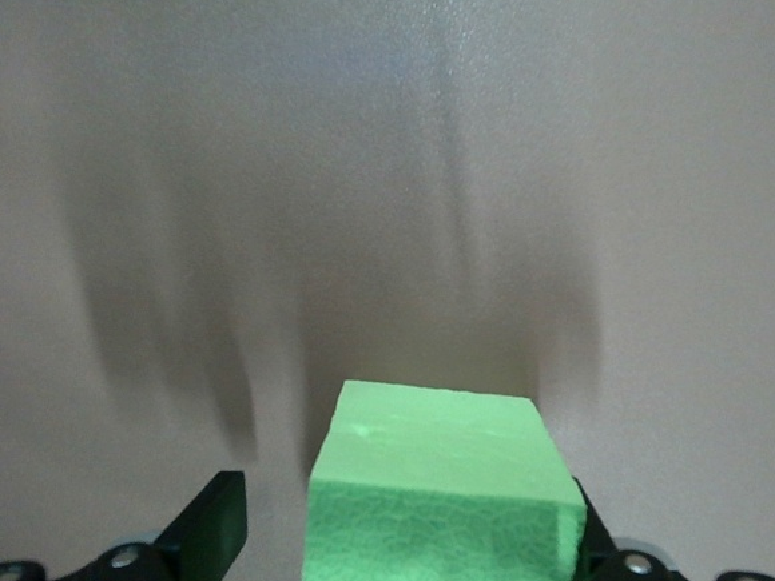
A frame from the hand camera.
Estimate the left/right move needed to align the gripper with the green block seen at x=434, y=508. Answer in a sentence. The lateral shift required before the jaws line up with the green block seen at x=434, y=508 is 0.011 m right.
